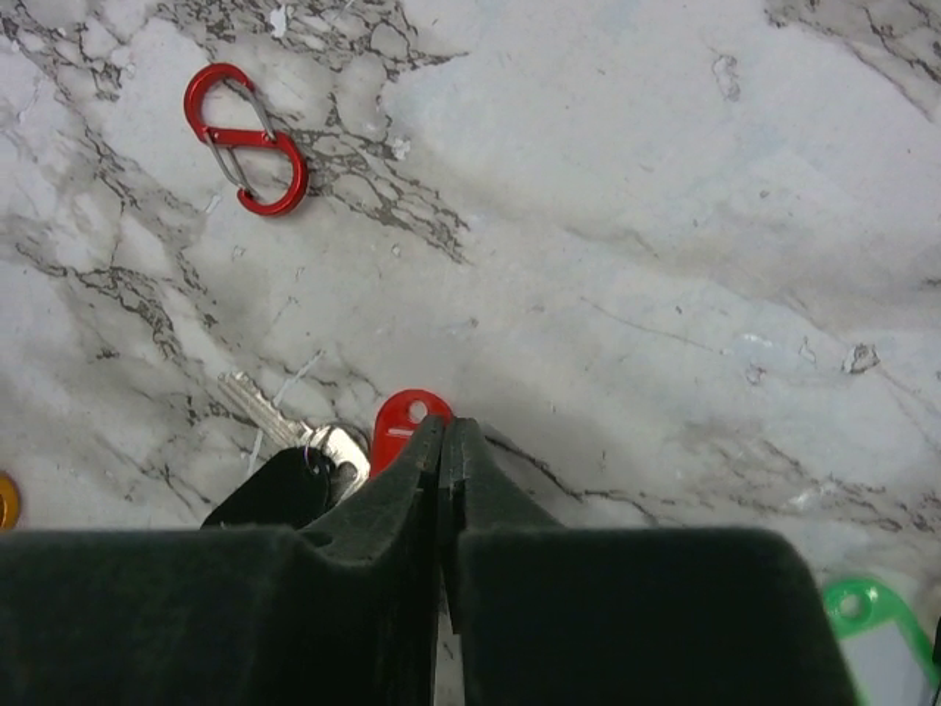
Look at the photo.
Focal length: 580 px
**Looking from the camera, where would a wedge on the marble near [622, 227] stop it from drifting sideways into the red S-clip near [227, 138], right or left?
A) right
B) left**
B)

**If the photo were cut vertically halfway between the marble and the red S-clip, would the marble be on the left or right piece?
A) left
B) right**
B)

